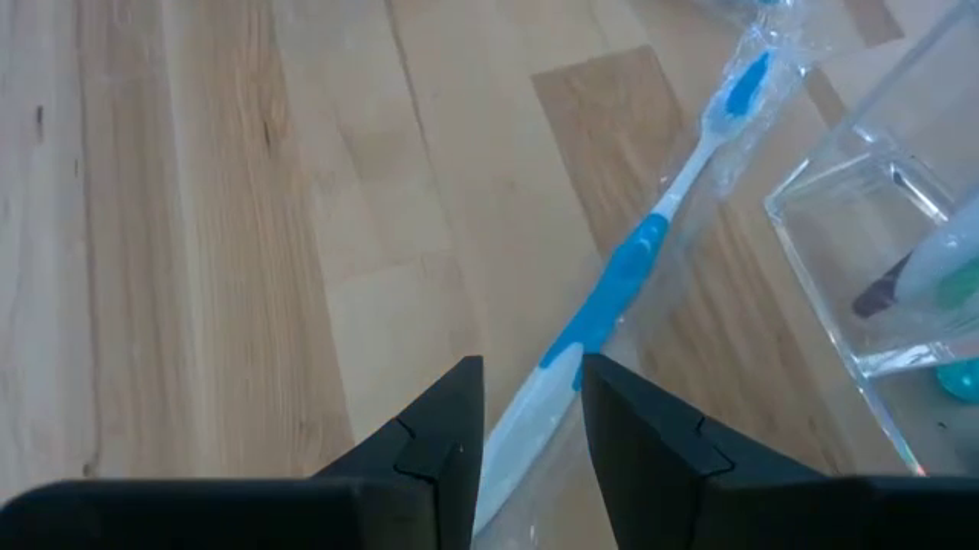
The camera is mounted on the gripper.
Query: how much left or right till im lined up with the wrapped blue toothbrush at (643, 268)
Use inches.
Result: Right: 1.4 inches
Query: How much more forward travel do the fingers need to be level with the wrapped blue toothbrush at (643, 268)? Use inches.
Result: 1.8 inches
